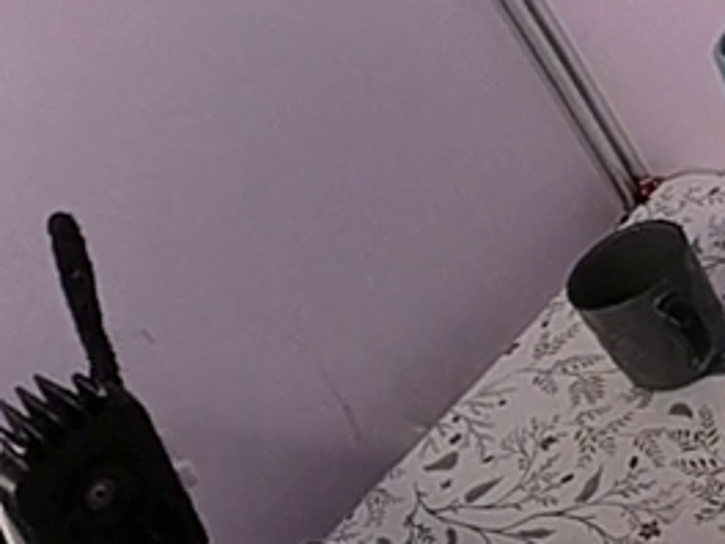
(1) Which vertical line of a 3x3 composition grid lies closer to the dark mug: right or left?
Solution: right
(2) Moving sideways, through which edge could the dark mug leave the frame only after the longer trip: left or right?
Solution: left
